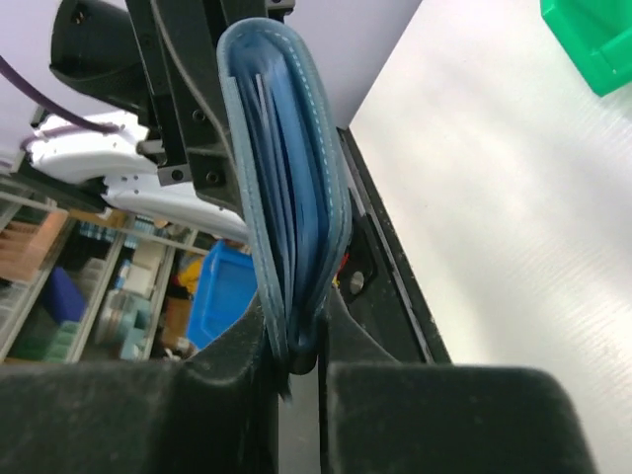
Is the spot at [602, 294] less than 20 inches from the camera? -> Yes
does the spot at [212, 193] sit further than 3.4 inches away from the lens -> Yes
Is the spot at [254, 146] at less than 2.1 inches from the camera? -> No
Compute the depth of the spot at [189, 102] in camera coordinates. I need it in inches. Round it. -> 7 inches
